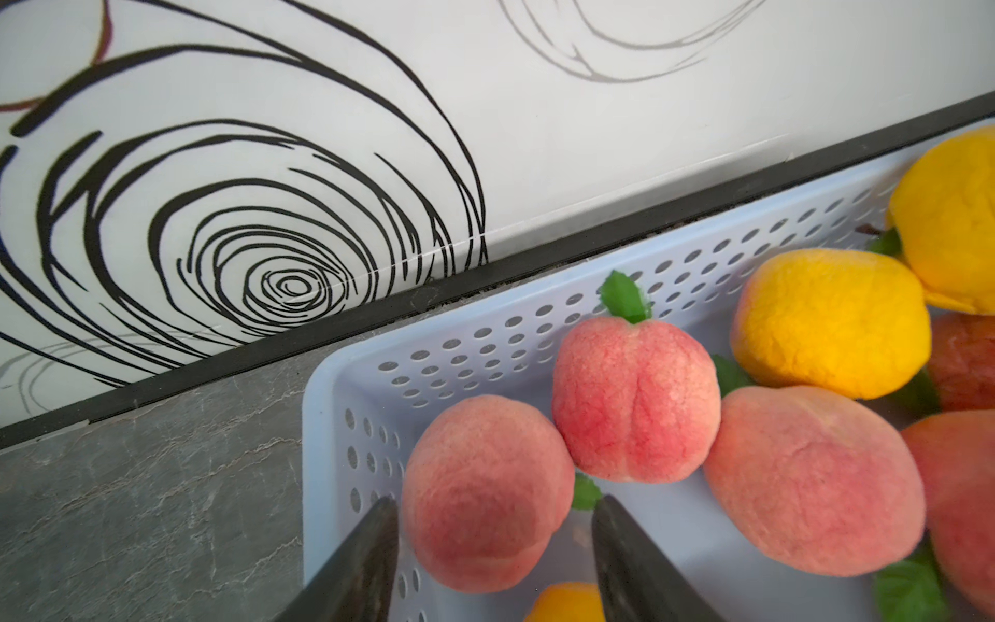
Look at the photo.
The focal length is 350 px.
Robot, is the orange peach near (810, 465) under 5 centimeters from your finger tips? Answer yes or no.
No.
After going 10 centimeters forward, am I still short of the basket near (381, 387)? Answer yes or no.
No.
Quick one: is the basket leftward of the tool tip? Answer yes or no.
Yes.
